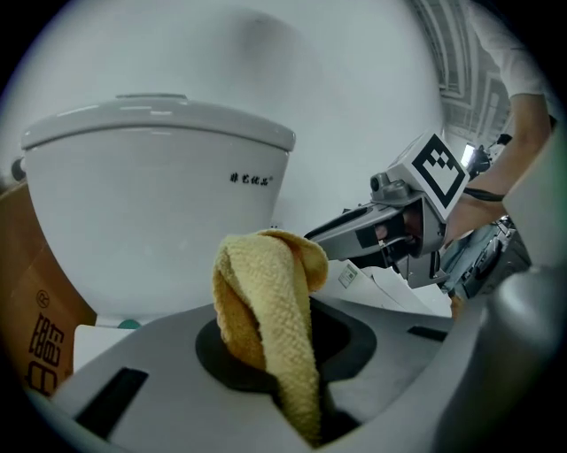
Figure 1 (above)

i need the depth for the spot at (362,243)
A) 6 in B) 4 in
B) 4 in
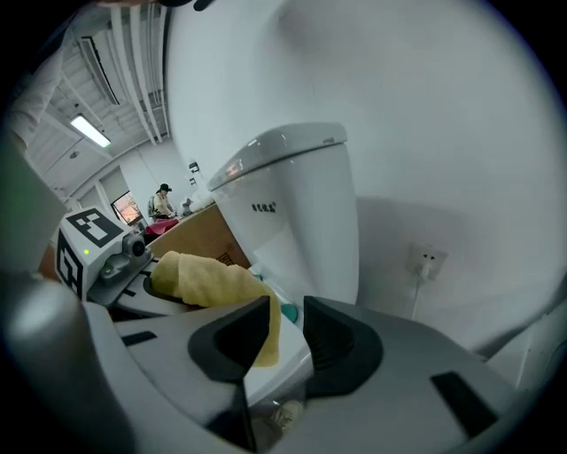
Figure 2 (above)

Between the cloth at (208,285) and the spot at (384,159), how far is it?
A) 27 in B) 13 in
B) 13 in
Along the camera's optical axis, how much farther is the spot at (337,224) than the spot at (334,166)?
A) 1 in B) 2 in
A) 1 in
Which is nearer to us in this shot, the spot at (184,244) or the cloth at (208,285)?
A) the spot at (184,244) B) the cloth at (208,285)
B) the cloth at (208,285)
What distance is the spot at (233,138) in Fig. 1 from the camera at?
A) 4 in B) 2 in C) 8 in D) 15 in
A) 4 in
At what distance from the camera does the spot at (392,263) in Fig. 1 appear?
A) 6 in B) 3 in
A) 6 in
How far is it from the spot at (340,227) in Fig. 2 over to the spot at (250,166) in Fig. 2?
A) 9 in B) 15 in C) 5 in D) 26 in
C) 5 in
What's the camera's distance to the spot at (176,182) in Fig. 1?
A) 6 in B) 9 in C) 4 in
C) 4 in
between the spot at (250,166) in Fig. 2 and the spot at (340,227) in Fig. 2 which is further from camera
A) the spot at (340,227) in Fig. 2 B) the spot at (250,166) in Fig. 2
A) the spot at (340,227) in Fig. 2
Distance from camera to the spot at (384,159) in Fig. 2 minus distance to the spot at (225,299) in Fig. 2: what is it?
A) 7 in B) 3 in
B) 3 in
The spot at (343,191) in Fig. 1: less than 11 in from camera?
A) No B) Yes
A) No
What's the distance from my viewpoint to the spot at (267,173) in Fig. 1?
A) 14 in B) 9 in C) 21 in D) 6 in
D) 6 in
